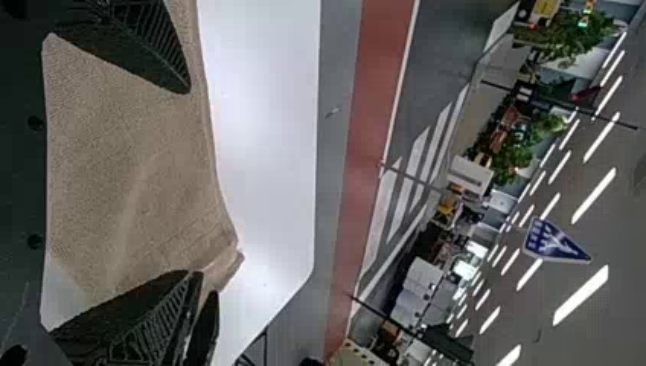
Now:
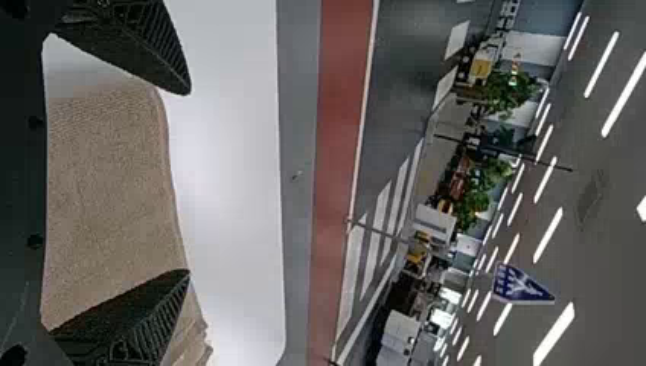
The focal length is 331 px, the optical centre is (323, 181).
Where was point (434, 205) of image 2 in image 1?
[472, 157]
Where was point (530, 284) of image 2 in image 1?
[566, 242]
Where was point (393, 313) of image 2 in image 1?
[417, 260]
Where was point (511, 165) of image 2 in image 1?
[563, 120]
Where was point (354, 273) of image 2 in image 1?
[382, 217]
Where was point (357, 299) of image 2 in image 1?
[383, 243]
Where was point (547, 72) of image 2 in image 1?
[629, 12]
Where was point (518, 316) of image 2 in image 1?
[547, 273]
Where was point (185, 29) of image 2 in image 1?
out of view
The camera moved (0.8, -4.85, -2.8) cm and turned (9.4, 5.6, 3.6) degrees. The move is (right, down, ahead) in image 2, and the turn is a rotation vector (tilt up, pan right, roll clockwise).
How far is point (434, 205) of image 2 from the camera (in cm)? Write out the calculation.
In image 1: (472, 157)
Lens distortion: small
Corrected for the turn = (472, 157) rotated by (-9.4, -5.6, -3.6) degrees = (434, 203)
Parallax in y = 203 - 205 = -2 px, too small to triangulate
Depth ~ 939.3 cm
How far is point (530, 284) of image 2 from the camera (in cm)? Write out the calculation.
In image 1: (566, 242)
Lens distortion: small
Corrected for the turn = (566, 242) rotated by (-9.4, -5.6, -3.6) degrees = (532, 280)
Parallax in y = 280 - 284 = -4 px, too small to triangulate
Depth ~ 290.3 cm
